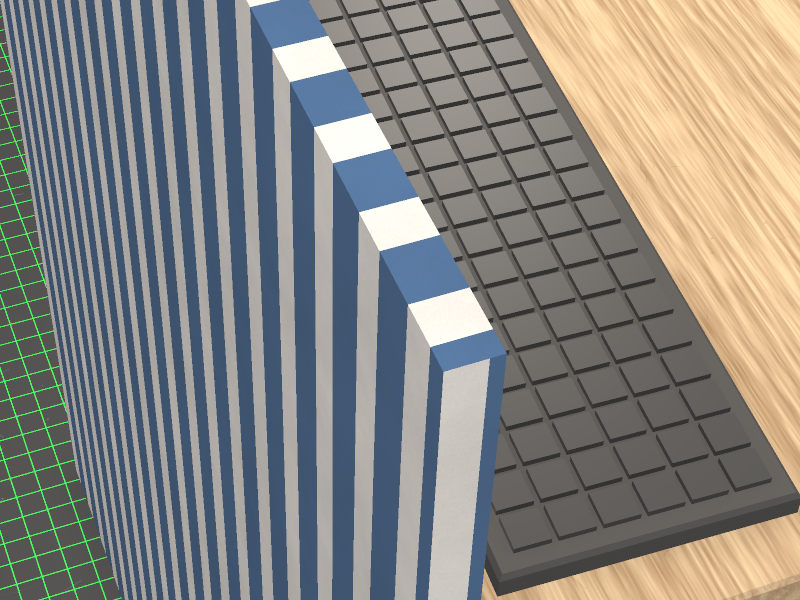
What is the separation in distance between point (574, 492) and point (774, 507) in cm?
8.1

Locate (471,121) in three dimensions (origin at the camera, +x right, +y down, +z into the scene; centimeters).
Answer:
(3.4, -8.4, 91.1)

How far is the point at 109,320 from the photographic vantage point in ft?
4.126

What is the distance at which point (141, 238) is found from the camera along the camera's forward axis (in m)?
1.036

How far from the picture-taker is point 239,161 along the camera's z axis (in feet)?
2.458

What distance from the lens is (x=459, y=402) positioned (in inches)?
22.60

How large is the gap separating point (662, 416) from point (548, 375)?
0.050m

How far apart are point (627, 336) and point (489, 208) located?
94 millimetres

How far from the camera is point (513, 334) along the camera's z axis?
2.702ft

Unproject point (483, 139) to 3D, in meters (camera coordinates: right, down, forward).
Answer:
(0.039, -0.075, 0.903)

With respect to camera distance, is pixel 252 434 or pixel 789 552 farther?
pixel 252 434

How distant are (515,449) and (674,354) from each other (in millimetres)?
85

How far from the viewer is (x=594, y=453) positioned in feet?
2.567

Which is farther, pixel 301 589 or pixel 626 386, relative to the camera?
pixel 301 589

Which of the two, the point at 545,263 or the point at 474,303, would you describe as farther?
the point at 545,263

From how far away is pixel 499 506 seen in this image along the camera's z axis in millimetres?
764

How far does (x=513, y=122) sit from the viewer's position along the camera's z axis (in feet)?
3.004

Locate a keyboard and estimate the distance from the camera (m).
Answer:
(561, 301), 0.837 m
